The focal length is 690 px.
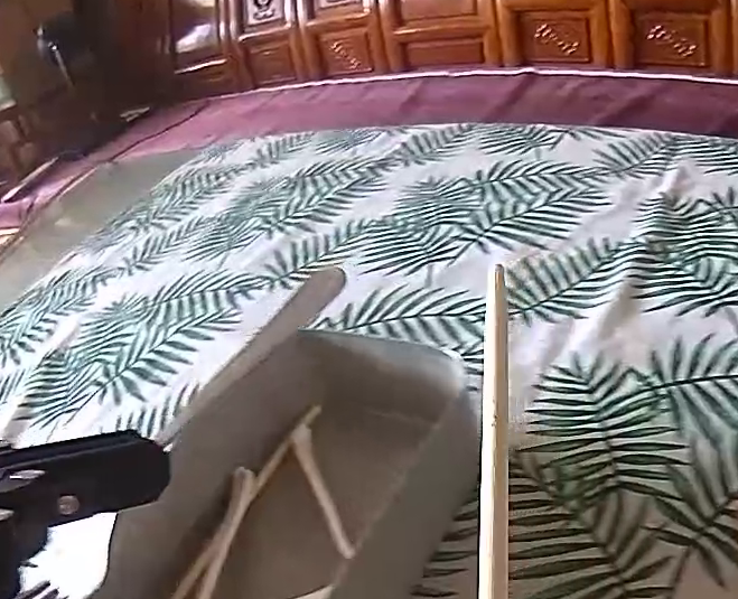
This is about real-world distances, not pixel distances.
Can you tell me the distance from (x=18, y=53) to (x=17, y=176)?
0.39m

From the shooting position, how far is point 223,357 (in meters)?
0.47

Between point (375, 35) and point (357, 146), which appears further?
point (375, 35)

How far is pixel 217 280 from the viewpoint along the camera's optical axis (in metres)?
0.57

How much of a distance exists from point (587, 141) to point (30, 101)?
169.0 centimetres

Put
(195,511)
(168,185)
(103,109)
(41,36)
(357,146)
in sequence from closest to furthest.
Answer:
(195,511) < (357,146) < (168,185) < (41,36) < (103,109)

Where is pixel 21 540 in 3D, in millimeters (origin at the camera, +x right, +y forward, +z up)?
(-81, 137, -48)

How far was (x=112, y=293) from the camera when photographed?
24.43 inches

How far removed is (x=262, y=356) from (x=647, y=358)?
0.21 m

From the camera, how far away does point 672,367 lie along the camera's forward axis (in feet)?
1.13

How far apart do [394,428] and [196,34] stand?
5.536ft

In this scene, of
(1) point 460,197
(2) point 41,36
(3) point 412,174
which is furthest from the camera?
(2) point 41,36

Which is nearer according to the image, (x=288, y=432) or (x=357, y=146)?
(x=288, y=432)

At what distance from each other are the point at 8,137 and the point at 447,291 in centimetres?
166.7

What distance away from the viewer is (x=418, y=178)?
0.63 m

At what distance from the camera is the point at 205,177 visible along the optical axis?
81.4cm

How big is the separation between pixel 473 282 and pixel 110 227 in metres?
0.50

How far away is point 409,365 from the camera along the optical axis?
33.4 cm

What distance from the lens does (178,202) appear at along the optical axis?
77.0 centimetres

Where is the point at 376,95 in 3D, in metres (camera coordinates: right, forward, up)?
(0.003, 1.306, 0.399)

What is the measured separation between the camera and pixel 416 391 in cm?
33.8

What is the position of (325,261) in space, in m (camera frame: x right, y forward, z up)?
(-0.034, 0.538, 0.030)

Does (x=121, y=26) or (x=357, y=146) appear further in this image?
(x=121, y=26)
